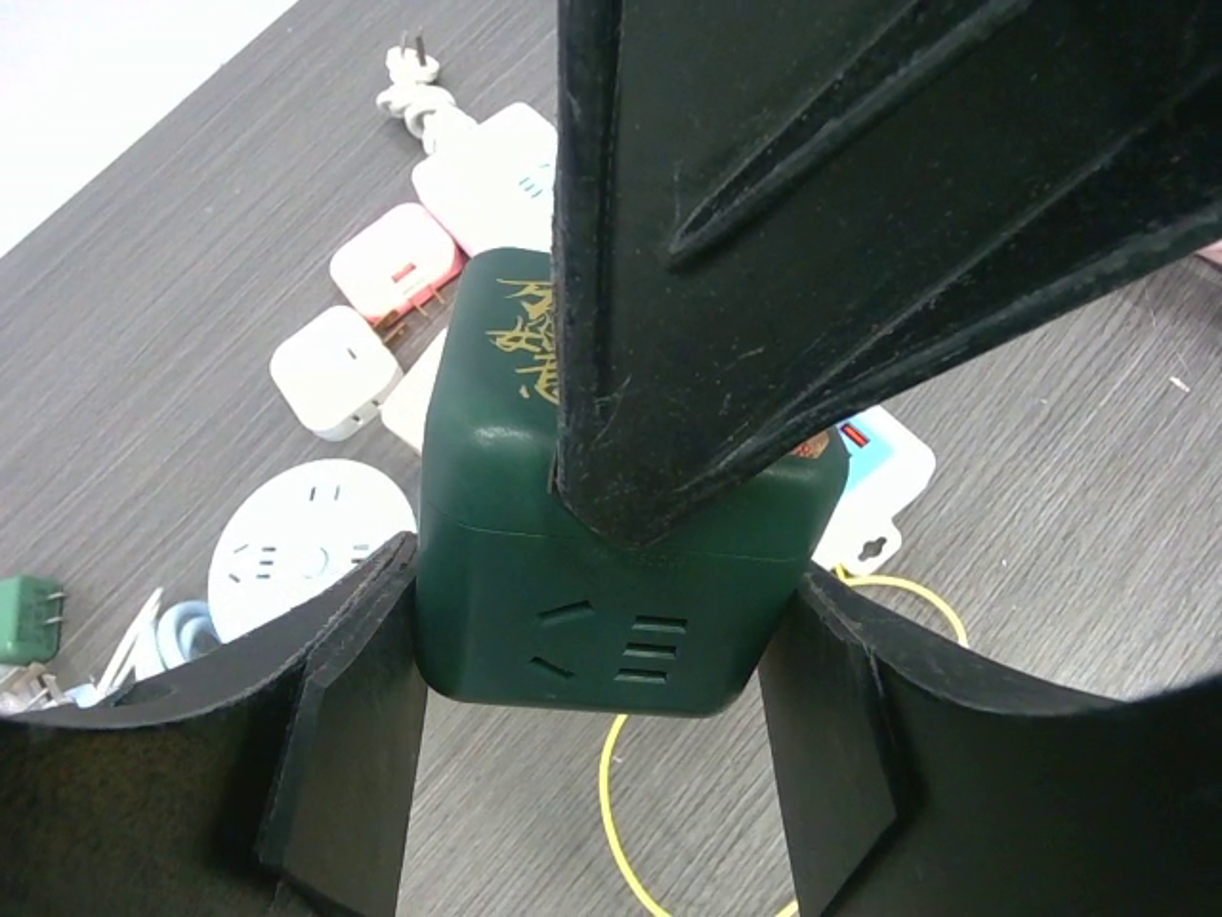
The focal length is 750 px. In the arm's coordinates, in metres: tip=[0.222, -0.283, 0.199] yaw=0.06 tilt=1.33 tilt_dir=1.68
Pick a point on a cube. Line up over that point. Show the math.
Cube: pixel (611, 554)
Going straight down, the gripper lands at: (595, 554)
Error right in the image ≈ 0.013 m
Error up in the image ≈ -0.017 m
Image right, in the arm's axes = (cos(yaw), sin(yaw)) = (cos(0.06), sin(0.06)) = (0.998, 0.060)
Image up, in the arm's axes = (-sin(yaw), cos(yaw)) = (-0.060, 0.998)
Move = error right × image right + error up × image up = 0.013 × (0.998, 0.060) + (-0.017) × (-0.060, 0.998) = (0.014, -0.016) m
Goal = tip + move = (0.222, -0.283) + (0.014, -0.016) = (0.236, -0.299) m
Distance to move = √(0.014² + (-0.016)²) = 0.021 m
Lined up before the move (within 0.02 m)? 0.021 ≥ 0.02, so no
